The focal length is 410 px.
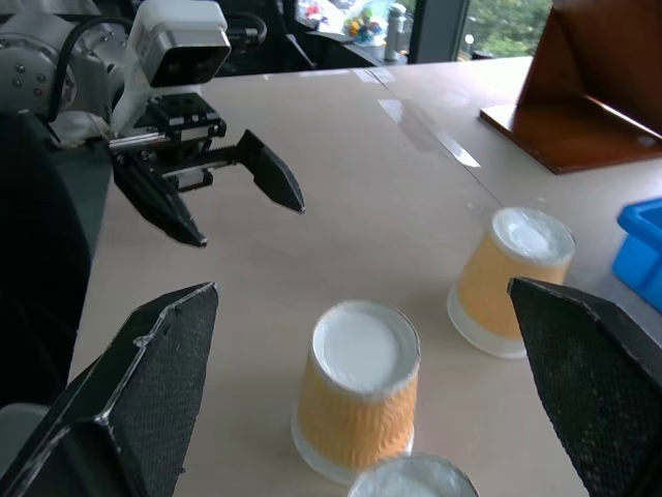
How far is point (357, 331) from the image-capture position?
8.12 inches

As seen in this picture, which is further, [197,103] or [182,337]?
[197,103]

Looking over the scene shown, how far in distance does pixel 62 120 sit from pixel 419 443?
0.344 meters

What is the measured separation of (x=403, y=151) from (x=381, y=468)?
41.0cm

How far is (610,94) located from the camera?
1.820 feet

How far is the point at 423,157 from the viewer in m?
0.494

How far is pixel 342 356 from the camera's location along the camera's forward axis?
0.196 m

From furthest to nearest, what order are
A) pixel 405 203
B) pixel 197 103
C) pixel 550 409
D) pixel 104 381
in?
pixel 405 203
pixel 197 103
pixel 550 409
pixel 104 381

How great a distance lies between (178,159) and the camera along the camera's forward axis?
0.898ft

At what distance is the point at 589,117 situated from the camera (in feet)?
1.857

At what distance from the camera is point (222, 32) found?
0.232 m

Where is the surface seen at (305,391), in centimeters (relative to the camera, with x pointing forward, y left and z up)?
(20.7, 0.9, -7.3)

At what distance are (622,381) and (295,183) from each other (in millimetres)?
230

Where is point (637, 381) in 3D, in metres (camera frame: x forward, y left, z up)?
(0.061, -0.048, -0.020)

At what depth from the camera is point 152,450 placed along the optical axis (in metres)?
0.065

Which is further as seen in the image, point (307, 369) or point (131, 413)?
point (307, 369)

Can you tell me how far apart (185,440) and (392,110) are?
581 millimetres

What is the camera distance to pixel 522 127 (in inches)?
21.26

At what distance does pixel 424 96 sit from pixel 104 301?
0.532 m

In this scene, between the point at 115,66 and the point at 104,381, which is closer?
the point at 104,381

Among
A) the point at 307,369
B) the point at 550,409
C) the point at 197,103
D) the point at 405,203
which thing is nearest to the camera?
the point at 550,409

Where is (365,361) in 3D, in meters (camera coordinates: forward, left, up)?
(0.195, -0.020, -0.054)

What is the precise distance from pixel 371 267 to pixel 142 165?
0.196 m
